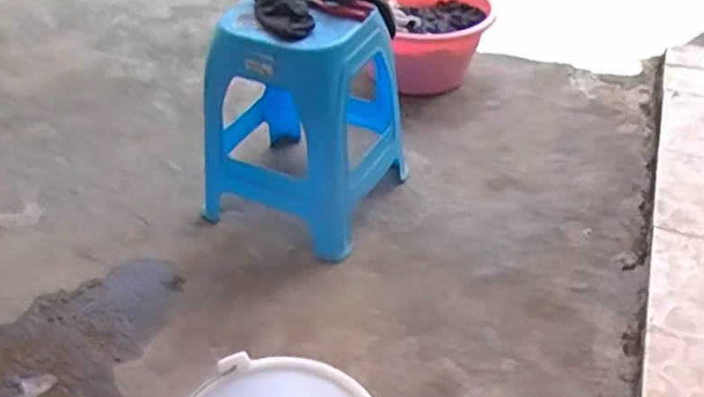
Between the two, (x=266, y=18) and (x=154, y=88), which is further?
(x=154, y=88)

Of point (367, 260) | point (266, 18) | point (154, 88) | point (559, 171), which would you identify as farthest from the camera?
point (154, 88)

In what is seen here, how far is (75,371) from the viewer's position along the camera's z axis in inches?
47.87

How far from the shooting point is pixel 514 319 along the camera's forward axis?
1267mm

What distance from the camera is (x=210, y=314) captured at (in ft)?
4.236

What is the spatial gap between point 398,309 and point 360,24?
523 mm

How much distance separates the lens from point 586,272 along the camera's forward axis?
1355 mm

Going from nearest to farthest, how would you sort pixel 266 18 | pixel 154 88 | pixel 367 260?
pixel 266 18 < pixel 367 260 < pixel 154 88

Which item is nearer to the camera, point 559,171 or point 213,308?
point 213,308

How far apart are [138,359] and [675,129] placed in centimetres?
129.0

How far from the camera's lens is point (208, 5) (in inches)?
88.21

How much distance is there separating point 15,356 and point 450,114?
1.147 m

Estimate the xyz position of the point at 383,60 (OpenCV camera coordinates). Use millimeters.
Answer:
(61, -268, 1348)

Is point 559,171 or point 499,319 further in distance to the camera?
point 559,171

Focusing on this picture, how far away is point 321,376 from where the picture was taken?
0.930 meters

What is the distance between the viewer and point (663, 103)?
67.35 inches

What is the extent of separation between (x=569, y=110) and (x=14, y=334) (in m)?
1.344

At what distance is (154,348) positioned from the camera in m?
1.235

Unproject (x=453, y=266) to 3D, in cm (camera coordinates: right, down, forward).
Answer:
(20.1, 13.5, 136.5)

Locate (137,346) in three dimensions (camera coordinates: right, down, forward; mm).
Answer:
(-387, 266, 1230)

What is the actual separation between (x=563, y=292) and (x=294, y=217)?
545mm

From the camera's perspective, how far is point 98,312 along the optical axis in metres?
1.259

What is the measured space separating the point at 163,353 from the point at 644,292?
2.931 ft
